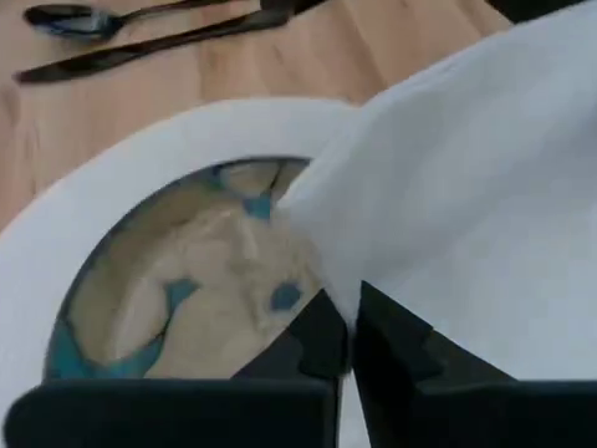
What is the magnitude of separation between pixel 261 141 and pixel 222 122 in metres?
0.036

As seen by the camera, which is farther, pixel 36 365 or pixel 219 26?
pixel 219 26

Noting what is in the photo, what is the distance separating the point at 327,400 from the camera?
3.4 cm

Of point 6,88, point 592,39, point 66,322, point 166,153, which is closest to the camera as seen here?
point 592,39

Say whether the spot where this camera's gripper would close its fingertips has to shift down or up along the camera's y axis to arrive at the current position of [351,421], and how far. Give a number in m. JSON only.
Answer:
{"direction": "down", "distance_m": 0.075}

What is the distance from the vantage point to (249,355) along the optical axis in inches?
8.43

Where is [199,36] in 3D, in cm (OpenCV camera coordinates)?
(-8.2, -15.6, 33.8)

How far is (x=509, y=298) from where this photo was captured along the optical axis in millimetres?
199

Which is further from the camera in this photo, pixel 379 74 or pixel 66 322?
pixel 379 74

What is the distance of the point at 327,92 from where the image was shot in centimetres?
29.9

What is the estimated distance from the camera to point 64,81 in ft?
1.080

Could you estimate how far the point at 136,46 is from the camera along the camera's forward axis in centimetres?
34.0

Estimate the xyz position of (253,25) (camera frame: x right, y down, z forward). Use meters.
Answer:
(-0.038, -0.166, 0.338)

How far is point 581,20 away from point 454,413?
134 millimetres

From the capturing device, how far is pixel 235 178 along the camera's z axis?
0.252 meters

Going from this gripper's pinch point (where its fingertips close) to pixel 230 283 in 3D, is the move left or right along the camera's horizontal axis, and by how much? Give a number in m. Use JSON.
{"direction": "left", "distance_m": 0.053}

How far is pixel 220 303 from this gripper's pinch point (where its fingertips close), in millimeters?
134

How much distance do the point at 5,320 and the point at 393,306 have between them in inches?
10.00

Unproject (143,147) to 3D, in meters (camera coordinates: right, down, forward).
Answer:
(-0.110, -0.055, 0.291)

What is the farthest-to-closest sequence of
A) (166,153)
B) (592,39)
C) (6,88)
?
1. (6,88)
2. (166,153)
3. (592,39)

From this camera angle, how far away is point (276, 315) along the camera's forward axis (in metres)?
0.223

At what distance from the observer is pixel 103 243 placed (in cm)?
23.5

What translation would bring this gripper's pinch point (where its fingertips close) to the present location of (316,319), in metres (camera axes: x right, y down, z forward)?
(-0.011, -0.002, -0.031)

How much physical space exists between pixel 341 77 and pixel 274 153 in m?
0.084

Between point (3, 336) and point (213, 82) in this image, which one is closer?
point (3, 336)

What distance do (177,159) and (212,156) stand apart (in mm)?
24

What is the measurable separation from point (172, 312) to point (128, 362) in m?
0.033
